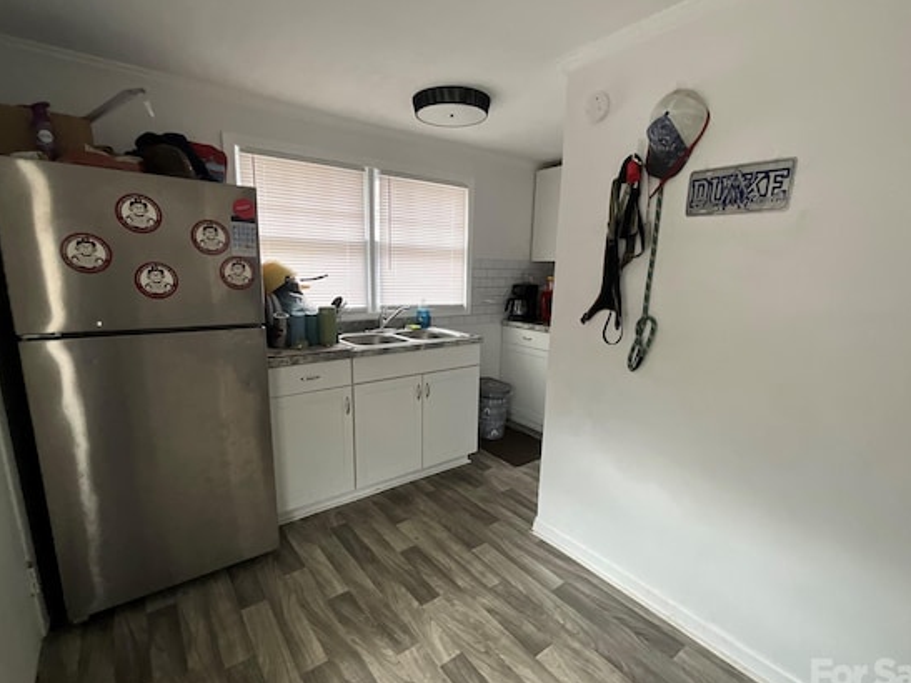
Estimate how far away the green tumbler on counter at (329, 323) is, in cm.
234.4
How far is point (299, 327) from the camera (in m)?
2.279
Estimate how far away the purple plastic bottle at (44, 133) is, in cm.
147.0
